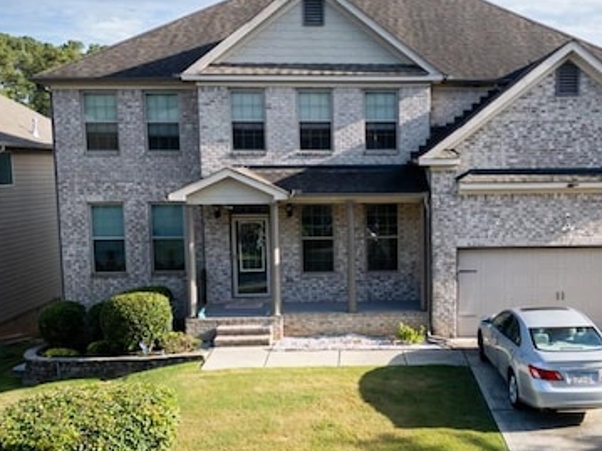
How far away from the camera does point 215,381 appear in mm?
14030

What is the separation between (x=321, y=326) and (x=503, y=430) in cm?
699

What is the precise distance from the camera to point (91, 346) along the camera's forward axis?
16706 millimetres

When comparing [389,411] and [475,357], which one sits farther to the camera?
[475,357]

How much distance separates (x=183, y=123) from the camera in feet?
65.1

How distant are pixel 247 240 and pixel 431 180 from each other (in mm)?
5811

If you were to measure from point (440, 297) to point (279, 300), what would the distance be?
388 cm

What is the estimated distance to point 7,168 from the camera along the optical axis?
23.7 meters

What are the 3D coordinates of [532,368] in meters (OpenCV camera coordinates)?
(3.63, 2.24, 10.60)

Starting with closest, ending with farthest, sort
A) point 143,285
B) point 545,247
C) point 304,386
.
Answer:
point 304,386 < point 545,247 < point 143,285

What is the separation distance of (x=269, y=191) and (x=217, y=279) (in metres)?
3.73

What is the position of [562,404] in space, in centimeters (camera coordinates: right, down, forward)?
(403, 277, 1033)

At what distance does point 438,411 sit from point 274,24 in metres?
11.1

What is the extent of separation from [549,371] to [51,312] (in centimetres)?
1209

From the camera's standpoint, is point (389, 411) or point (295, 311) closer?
point (389, 411)

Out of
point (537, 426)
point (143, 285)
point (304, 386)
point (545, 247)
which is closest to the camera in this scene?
point (537, 426)

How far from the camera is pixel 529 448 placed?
391 inches

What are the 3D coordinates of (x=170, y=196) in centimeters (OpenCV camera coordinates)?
(-299, -65, 1691)

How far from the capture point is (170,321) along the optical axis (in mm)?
16789

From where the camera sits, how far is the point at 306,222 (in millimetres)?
19012

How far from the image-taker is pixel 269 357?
1557 cm

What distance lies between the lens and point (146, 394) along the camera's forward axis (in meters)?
7.31
